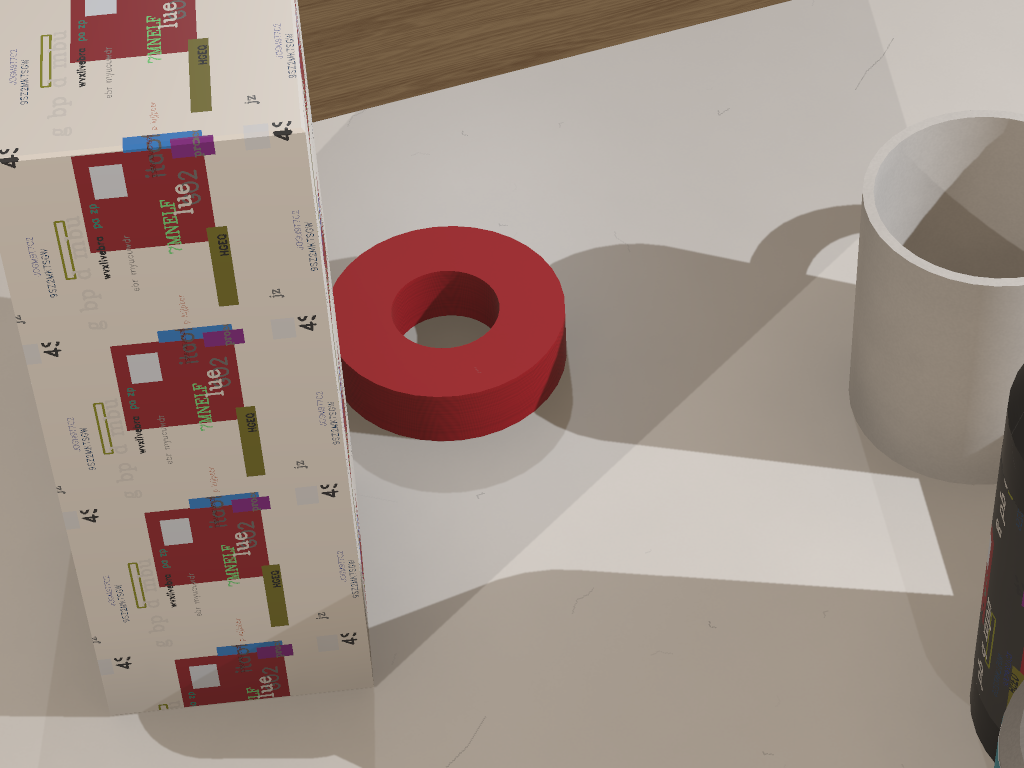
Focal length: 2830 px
z offset the point at [617, 271] from the point at [198, 366] = 0.20 m
distance camera to the point at [539, 642] = 0.77 m
distance from the point at [16, 355] to the point at [617, 271] = 0.18 m
camera depth of the point at [134, 347] = 0.66 m
